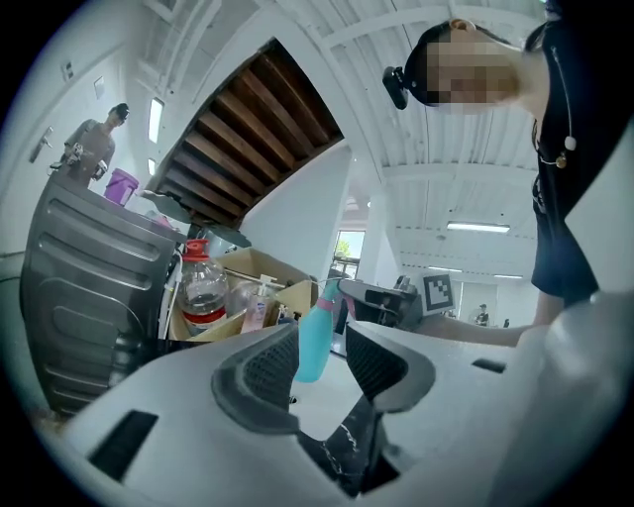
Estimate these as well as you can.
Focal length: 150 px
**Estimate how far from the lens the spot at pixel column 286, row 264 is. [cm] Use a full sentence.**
Looking through the camera, the spot at pixel column 286, row 264 is about 78.0 cm away.

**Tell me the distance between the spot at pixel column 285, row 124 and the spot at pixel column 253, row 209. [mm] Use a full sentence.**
The straight-line distance between the spot at pixel column 285, row 124 and the spot at pixel column 253, row 209 is 1396 mm.

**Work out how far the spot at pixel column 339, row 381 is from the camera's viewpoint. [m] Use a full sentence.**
The depth of the spot at pixel column 339, row 381 is 0.415 m.

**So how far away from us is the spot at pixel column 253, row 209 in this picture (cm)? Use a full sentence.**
The camera sees the spot at pixel column 253, row 209 at a depth of 226.0 cm.

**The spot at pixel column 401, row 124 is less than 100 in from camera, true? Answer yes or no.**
Yes.

